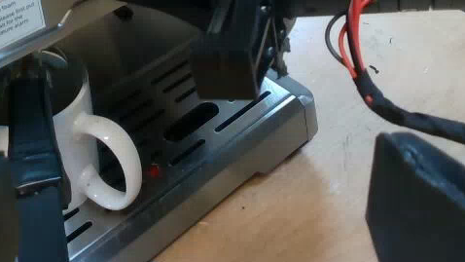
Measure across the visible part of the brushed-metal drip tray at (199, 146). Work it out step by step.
Physical span: about 13.0 cm
Edges: (118, 85), (211, 208)
Span in pixels = sqrt((211 - 118)^2 + (208 - 85)^2) = 154 px
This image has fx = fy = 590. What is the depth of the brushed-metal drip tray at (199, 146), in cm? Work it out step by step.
Depth = focal length * physical span / span in pixels = 590 * 13.0 / 154 = 49.8 cm
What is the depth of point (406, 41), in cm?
64.6
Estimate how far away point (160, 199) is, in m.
0.422
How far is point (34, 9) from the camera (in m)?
0.270
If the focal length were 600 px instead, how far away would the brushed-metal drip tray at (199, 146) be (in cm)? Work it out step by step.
Depth = focal length * physical span / span in pixels = 600 * 13.0 / 154 = 50.6 cm
